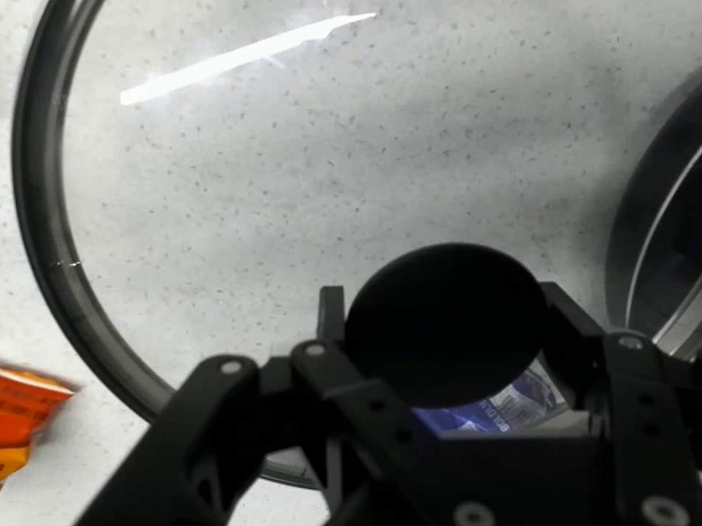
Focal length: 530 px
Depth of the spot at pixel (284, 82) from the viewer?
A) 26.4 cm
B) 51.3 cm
A
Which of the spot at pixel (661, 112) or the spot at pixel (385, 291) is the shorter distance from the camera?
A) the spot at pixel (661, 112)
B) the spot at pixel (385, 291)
B
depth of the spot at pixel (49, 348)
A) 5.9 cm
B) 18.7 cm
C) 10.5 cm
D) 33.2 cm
D
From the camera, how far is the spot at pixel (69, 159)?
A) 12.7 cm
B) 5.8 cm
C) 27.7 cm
C
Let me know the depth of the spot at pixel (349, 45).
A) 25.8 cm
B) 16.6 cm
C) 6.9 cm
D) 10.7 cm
A
